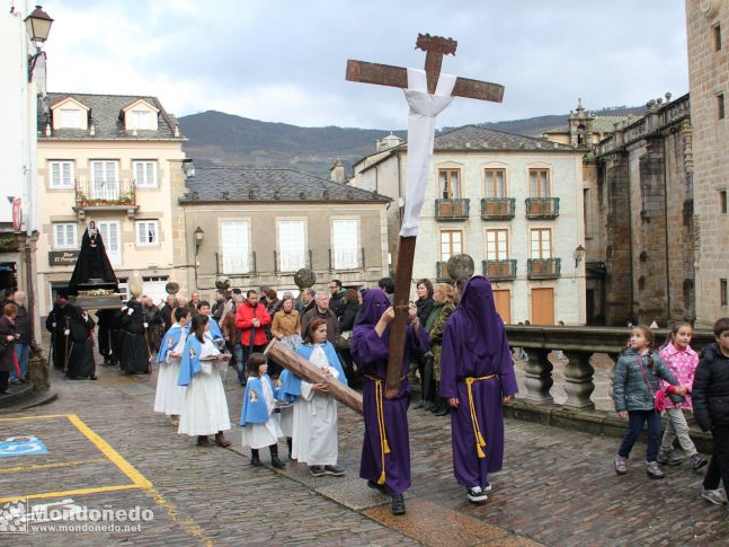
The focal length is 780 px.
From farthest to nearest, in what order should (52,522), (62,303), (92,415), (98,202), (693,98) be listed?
1. (98,202)
2. (693,98)
3. (62,303)
4. (92,415)
5. (52,522)

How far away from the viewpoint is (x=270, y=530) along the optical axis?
20.5 ft

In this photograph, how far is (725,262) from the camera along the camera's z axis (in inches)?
1051

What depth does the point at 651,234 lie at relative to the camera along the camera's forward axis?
131ft

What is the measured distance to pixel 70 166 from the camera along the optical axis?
34.3 metres

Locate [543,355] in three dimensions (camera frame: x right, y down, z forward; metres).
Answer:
(2.18, 1.00, 9.42)

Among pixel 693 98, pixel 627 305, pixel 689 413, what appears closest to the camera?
pixel 689 413

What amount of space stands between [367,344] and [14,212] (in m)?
12.3

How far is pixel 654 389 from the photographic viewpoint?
7.12 m

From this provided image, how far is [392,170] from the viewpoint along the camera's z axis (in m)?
39.5

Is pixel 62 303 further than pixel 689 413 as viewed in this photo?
Yes

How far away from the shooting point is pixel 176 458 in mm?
9191

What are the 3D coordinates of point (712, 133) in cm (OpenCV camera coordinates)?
(1227, -492, 2722)

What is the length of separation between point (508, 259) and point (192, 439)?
101 feet

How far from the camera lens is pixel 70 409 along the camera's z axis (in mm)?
13195

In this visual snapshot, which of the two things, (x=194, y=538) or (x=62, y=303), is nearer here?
(x=194, y=538)

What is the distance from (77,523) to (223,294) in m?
11.4

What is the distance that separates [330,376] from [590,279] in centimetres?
3874

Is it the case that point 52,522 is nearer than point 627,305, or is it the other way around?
point 52,522

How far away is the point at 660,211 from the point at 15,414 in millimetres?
34263

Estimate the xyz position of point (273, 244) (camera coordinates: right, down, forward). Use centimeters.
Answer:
(-423, -136, 3619)

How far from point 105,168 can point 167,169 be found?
2.66 meters

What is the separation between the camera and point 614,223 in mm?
42825
